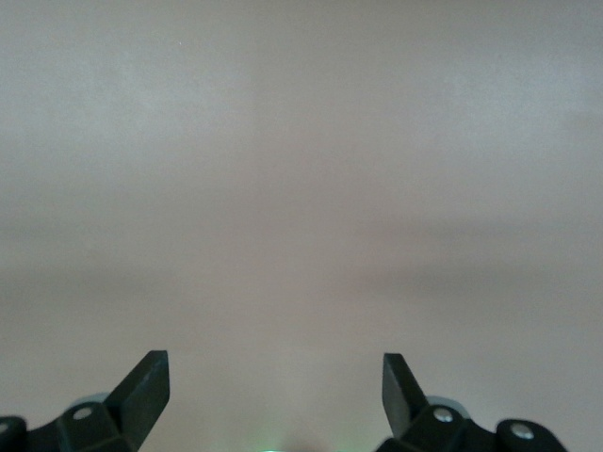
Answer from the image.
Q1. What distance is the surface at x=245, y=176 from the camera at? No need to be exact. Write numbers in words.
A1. Fifty-seven centimetres.

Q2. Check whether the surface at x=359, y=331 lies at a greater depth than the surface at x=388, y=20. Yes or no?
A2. Yes.

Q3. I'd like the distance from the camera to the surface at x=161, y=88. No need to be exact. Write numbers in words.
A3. Fifty-three centimetres.

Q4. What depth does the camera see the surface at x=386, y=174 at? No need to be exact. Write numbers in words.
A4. Fifty-six centimetres.

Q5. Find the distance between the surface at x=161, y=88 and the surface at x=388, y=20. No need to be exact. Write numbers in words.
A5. Thirty-four centimetres.

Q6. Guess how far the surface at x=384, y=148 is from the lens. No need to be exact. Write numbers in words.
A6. Fifty-five centimetres.

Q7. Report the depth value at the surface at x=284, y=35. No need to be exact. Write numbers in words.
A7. Fifty-two centimetres.

